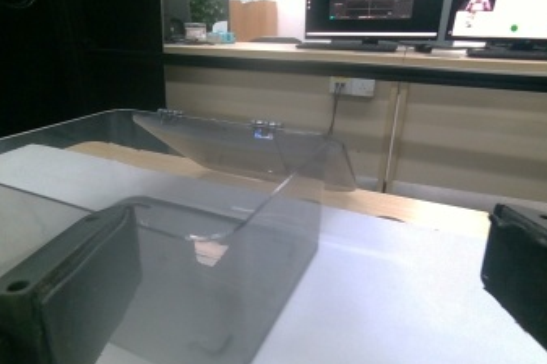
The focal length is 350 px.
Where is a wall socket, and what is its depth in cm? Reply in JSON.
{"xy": [359, 88], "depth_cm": 135.1}
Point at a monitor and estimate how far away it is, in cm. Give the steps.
Pixel: (369, 18)
Edge pixels: (305, 19), (440, 19)
Size in pixels = 440 − 305 = 135 px
Actual size ≈ 60.0 cm
Distance from the camera = focal length × actual size ÷ size in pixels = 350 × 60.0 ÷ 135 = 155.6 cm
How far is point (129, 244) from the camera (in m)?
0.085
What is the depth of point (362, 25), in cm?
159.9
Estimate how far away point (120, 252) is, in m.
0.081
